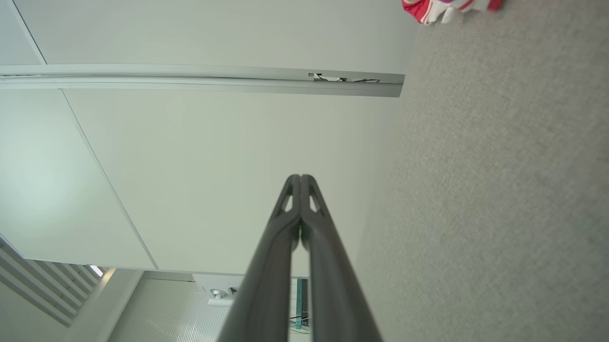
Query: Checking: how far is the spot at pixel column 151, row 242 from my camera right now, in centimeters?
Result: It's roughly 107.4 centimeters from the lens.
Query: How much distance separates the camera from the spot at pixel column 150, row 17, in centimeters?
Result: About 54.7 centimeters from the camera.
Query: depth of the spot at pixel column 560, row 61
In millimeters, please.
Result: 119 millimeters from the camera.
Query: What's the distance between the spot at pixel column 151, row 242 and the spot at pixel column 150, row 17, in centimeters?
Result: Looks like 95.5 centimeters.
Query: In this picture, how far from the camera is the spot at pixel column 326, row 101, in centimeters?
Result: It's roughly 66.4 centimeters from the lens.
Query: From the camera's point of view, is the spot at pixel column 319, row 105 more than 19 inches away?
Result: yes
